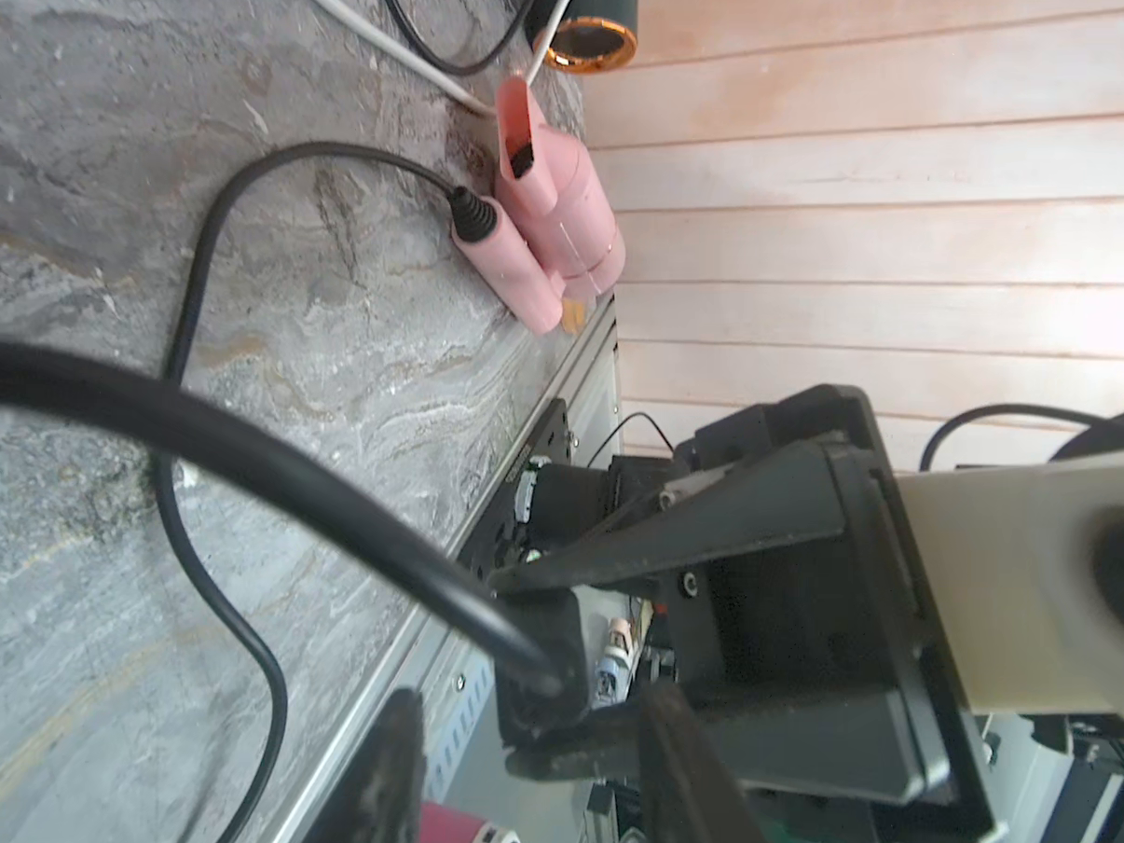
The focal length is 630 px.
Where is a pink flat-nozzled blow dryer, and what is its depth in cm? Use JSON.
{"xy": [551, 217], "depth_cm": 38.2}
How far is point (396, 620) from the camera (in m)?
0.32
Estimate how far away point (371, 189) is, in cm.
28.4
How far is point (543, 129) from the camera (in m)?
0.36
